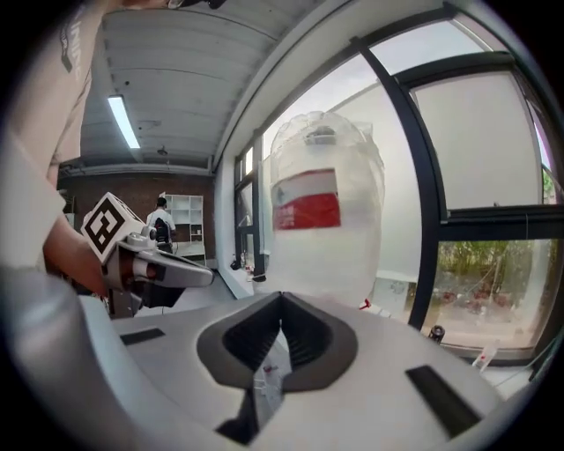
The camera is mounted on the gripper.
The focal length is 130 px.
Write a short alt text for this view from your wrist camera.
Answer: A fisheye view of a room with large windows, showing a translucent plastic-wrapped object with a red and white label in front of a gripper.
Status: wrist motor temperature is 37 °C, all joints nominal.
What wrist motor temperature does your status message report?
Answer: The status message reports a wrist motor temperature of 37 °C.
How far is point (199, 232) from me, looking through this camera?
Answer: 2.77 meters
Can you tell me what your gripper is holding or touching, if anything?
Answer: It looks as though there is a thin, clear or whitish piece of material between the dark gripper fingers, but I can't tell exactly what it is.
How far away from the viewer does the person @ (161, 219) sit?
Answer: 1.69 meters
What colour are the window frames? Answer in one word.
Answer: Black
